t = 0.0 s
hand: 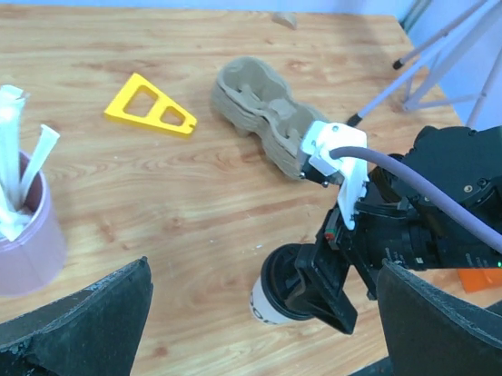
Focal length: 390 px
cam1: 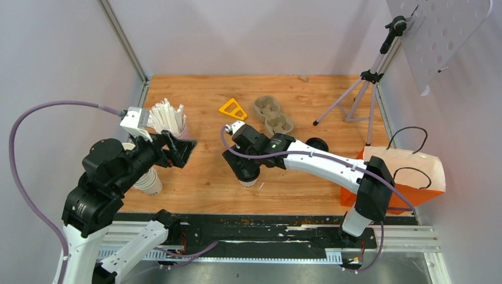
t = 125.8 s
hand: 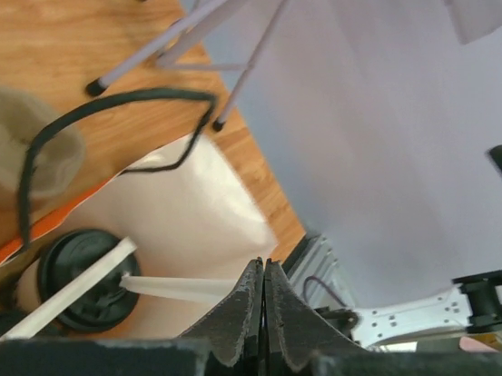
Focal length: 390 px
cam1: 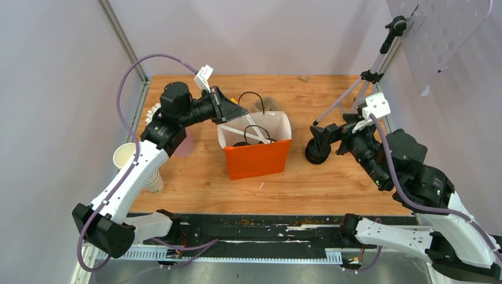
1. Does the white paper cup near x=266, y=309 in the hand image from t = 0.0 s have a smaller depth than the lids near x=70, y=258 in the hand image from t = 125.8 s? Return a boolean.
false
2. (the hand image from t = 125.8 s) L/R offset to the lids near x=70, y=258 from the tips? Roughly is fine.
16 centimeters to the left
